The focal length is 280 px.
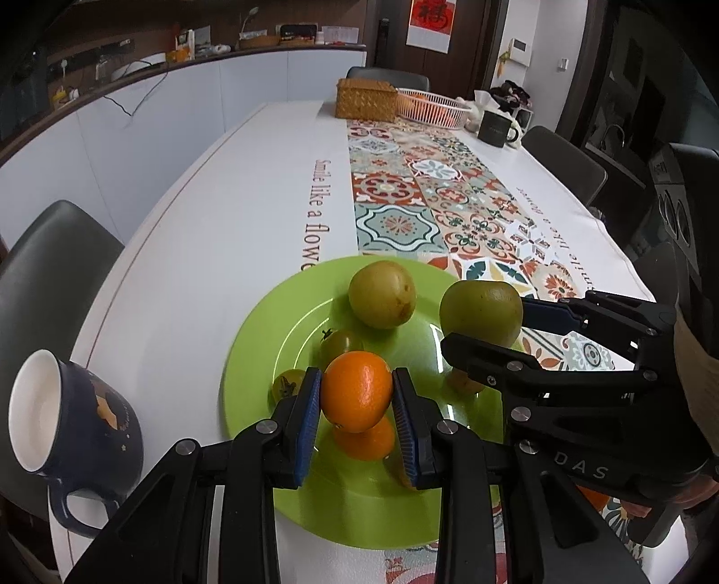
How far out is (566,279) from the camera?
0.289 metres

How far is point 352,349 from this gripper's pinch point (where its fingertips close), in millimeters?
44

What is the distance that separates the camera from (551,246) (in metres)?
0.331

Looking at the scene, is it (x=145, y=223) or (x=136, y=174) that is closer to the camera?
(x=145, y=223)

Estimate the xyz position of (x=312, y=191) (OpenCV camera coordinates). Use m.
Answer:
(-0.058, -0.152, 0.343)

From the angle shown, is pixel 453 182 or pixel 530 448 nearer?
pixel 530 448

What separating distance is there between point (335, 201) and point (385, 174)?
118 mm

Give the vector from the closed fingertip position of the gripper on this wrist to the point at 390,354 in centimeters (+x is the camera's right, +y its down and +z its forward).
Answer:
(2.6, 0.1, 7.0)

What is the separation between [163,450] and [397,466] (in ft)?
0.528

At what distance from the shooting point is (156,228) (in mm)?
282

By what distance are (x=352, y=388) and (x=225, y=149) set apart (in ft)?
1.816

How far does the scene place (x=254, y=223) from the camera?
29.2 cm

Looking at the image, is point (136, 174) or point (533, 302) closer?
point (533, 302)

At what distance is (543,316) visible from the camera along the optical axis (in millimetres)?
135

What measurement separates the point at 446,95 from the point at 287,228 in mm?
2268

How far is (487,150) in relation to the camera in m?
0.582

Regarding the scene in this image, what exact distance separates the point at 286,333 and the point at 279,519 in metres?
0.129

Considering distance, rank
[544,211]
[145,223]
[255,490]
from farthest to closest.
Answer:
[544,211] > [145,223] > [255,490]

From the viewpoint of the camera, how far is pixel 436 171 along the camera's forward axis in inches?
16.72

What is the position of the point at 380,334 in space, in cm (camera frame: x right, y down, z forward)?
(1.8, 2.2, 20.9)

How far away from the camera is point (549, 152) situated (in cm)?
60.5

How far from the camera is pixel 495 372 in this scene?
103 millimetres

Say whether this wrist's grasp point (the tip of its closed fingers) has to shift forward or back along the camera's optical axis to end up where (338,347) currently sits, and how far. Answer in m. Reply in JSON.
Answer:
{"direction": "forward", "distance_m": 0.043}

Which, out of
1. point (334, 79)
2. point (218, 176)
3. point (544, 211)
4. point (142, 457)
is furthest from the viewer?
point (334, 79)

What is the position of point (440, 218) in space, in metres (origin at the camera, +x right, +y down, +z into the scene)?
(0.107, -0.111, 0.328)

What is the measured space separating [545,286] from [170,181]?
134.3 cm

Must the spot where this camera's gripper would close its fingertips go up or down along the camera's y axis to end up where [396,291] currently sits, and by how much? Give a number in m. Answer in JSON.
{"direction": "up", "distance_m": 0.044}
